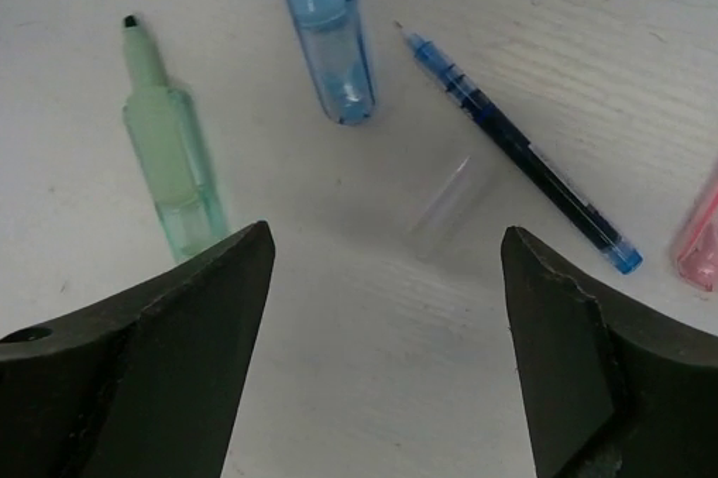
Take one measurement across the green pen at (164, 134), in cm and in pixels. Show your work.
True span ≈ 2.6 cm
Endpoints: (134, 146), (196, 123)
Span in pixels = √((196 − 134)² + (146 − 123)²) = 66 px
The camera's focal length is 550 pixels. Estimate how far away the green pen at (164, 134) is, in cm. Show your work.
Distance = focal length × true span / span in pixels = 550 × 2.6 / 66 = 21.7 cm
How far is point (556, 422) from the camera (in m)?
0.099
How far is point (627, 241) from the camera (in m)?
0.199
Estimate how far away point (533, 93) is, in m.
0.202
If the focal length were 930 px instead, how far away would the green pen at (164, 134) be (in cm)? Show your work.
Distance = focal length × true span / span in pixels = 930 × 2.6 / 66 = 36.6 cm
